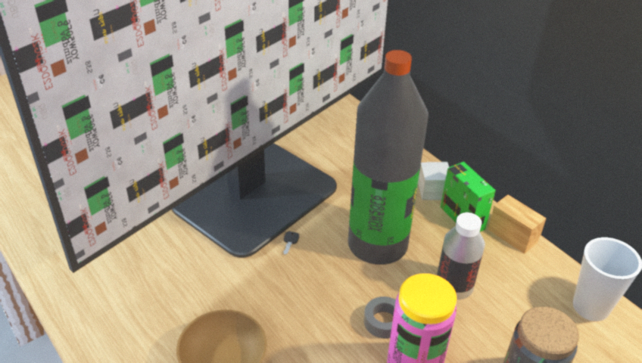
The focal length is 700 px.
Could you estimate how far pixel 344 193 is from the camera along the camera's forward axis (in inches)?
43.05

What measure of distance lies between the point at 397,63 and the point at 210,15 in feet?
0.742

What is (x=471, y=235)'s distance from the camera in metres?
0.874

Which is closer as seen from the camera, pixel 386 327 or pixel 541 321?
pixel 541 321

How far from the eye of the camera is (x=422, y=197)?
108.6 cm

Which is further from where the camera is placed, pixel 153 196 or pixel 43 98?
pixel 153 196

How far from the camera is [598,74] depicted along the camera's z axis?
1215 mm

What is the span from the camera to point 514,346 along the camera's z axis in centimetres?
79.6

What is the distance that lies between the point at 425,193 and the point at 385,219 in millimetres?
173

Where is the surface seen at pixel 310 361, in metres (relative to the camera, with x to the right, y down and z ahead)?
(-0.013, 0.222, 0.863)

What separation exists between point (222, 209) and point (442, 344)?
411 mm

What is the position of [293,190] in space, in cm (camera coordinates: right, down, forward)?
(-4.3, 1.3, 108.2)

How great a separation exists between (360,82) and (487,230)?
32.1cm

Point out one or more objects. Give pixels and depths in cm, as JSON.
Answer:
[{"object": "bottle", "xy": [462, 255], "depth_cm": 88.4}, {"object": "block", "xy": [516, 224], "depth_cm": 99.1}]

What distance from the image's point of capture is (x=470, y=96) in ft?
4.912

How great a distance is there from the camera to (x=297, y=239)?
101.3cm

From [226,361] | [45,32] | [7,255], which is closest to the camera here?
[45,32]

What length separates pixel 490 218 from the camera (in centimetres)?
102.6
